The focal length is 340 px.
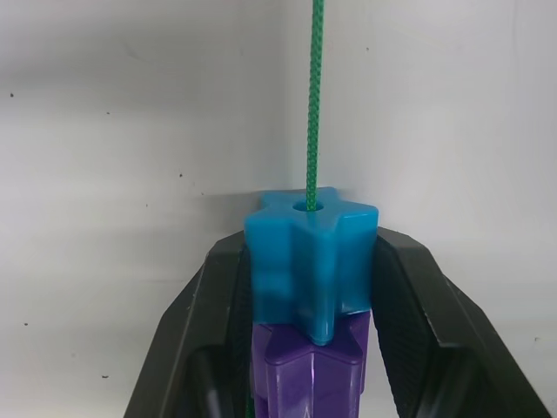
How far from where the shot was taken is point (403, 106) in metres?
0.094

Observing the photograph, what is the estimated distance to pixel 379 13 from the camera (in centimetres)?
8.5

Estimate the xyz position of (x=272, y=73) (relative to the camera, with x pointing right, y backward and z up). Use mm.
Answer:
(-2, -90, 35)

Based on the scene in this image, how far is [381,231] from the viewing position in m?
0.089

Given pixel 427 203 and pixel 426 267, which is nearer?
pixel 426 267

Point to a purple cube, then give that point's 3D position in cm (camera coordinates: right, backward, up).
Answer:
(312,372), at (0.9, -8.5, -4.1)

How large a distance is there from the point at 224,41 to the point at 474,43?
66 mm

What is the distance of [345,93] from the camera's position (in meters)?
0.092

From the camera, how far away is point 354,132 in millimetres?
96

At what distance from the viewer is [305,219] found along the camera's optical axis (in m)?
0.081

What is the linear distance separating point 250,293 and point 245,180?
34mm

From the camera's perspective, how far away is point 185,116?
0.310 feet

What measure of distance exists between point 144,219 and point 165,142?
25 millimetres

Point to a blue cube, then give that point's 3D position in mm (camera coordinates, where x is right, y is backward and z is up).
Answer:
(311, 258), at (7, -78, -12)

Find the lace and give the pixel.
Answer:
[314,105]

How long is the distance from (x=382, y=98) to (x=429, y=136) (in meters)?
0.018

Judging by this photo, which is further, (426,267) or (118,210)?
(118,210)

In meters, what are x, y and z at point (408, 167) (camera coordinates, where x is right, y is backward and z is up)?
(0.038, -0.101, 0.012)

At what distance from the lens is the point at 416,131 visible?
97 mm
